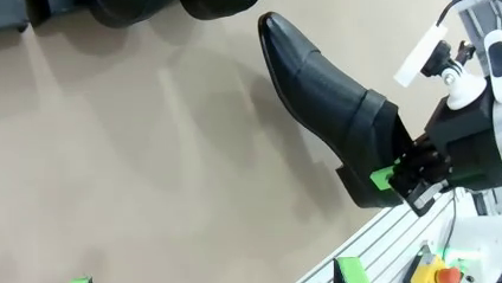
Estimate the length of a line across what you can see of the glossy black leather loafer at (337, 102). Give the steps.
Physical size ≈ 21.1 cm
Endpoints: (272, 13), (384, 166)
Apparent size = √((384 - 272)² + (166 - 13)²) = 190 px
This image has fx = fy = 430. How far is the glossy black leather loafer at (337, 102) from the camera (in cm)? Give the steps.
Distance = focal length × physical size / apparent size = 430 × 21.1 / 190 = 47.8 cm
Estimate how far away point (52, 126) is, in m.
0.40
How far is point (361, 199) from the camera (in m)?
0.50
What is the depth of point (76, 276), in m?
0.38
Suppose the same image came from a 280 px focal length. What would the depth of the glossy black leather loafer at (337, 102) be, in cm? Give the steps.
Distance = focal length × physical size / apparent size = 280 × 21.1 / 190 = 31.1 cm
